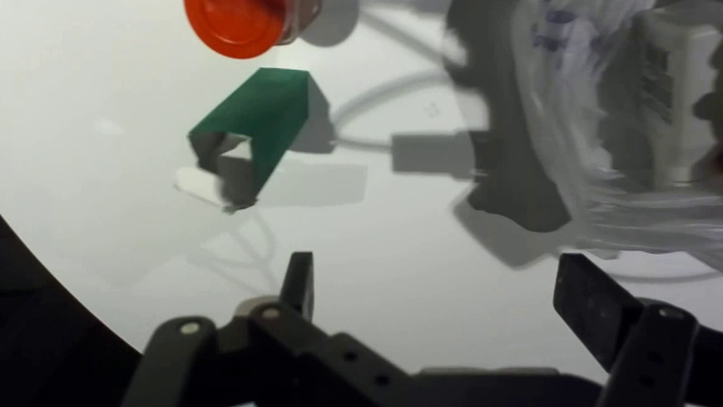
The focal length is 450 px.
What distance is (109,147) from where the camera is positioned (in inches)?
14.06

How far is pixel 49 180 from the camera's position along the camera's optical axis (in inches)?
14.98

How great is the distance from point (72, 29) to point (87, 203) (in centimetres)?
15.1

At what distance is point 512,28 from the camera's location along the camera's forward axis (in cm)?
27.5

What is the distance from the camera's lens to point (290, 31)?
20.4cm

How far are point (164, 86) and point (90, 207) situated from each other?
0.484 ft

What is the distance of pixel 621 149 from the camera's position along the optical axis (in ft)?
0.999

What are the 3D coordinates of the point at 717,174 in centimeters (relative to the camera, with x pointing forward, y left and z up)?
(25.7, -19.7, 1.6)

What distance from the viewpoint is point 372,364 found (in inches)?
3.50

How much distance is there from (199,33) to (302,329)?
0.471ft

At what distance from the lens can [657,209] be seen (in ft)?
0.868

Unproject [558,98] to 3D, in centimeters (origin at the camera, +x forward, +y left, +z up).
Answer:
(23.7, -10.1, 5.4)

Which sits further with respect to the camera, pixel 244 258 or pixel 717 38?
pixel 244 258

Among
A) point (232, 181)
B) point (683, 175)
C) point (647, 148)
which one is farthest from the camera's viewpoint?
point (647, 148)

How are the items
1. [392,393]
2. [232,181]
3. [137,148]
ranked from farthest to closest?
[137,148] → [232,181] → [392,393]

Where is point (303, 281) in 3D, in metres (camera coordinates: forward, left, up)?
(0.133, 0.017, -0.023)

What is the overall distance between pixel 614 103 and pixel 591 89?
0.018 m

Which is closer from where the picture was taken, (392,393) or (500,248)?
(392,393)

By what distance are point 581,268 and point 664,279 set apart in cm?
30.4

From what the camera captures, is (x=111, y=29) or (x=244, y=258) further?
(x=244, y=258)

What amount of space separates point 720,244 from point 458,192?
0.524 feet

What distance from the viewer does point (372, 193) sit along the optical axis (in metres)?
0.359

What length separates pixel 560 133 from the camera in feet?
0.815
